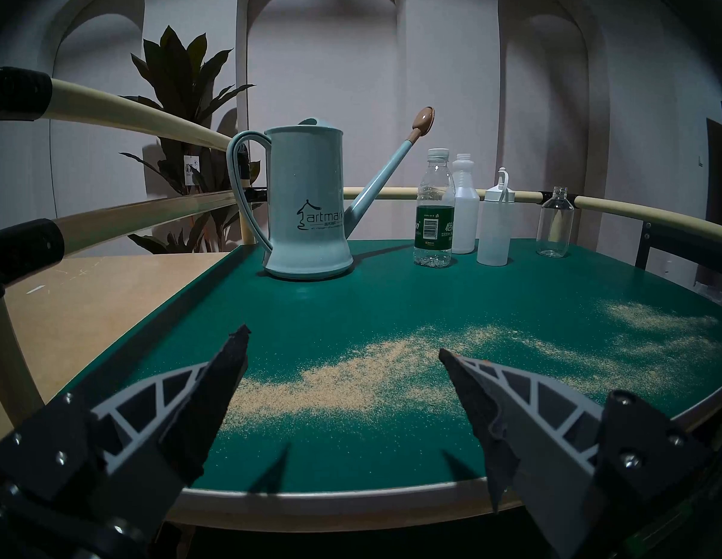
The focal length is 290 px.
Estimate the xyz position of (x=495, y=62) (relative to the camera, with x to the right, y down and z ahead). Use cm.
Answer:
(68.8, -109.3, 131.0)

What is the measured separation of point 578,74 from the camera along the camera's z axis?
1.541 m

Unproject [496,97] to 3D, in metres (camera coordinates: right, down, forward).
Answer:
(0.693, -0.922, 1.364)

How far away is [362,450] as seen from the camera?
5.86 inches

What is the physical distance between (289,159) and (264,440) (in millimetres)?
330

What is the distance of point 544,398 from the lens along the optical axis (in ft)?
0.244

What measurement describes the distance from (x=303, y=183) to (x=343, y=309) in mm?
178

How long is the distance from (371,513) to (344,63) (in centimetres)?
178.1

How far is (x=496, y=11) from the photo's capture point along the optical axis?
1.225 meters

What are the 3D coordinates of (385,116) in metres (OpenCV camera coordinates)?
(0.134, -0.871, 1.506)

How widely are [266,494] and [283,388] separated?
7.8cm

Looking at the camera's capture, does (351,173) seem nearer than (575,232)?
Yes

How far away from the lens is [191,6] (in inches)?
41.56

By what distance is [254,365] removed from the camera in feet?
0.713

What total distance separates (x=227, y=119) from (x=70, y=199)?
114.2 centimetres

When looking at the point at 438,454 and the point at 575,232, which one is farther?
the point at 575,232

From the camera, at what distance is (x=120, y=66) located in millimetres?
1217

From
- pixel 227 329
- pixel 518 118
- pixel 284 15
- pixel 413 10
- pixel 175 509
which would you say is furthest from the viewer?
pixel 518 118

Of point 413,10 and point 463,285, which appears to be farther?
point 413,10

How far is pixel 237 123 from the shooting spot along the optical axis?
4.202ft

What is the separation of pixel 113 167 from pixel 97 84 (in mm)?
512

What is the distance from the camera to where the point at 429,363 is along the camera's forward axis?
0.226 metres

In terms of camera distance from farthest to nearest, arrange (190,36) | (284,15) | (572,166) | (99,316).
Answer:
(572,166), (284,15), (190,36), (99,316)
